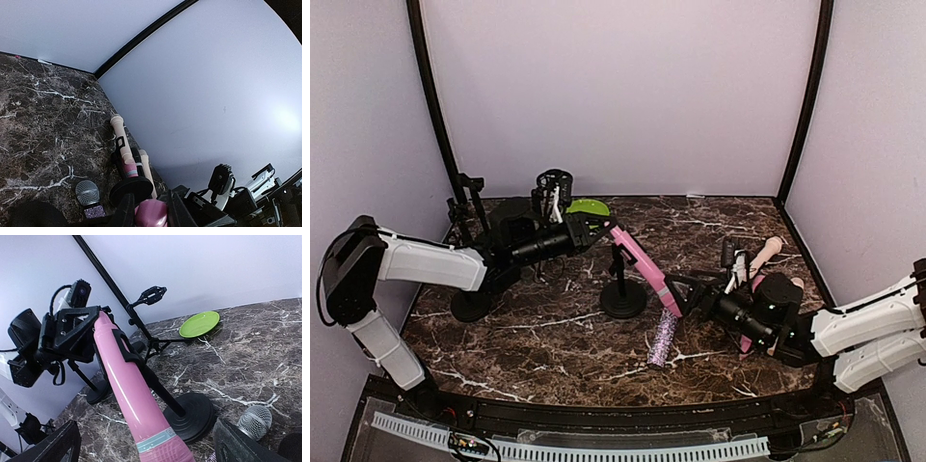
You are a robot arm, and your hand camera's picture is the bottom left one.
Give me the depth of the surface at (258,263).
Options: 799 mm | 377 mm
377 mm
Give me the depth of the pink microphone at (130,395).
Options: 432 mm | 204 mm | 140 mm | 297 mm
140 mm
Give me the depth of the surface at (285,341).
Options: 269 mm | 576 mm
269 mm
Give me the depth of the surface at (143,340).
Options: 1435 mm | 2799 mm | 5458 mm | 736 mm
736 mm
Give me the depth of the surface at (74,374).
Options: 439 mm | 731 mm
731 mm
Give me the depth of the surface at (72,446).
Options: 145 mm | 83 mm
83 mm
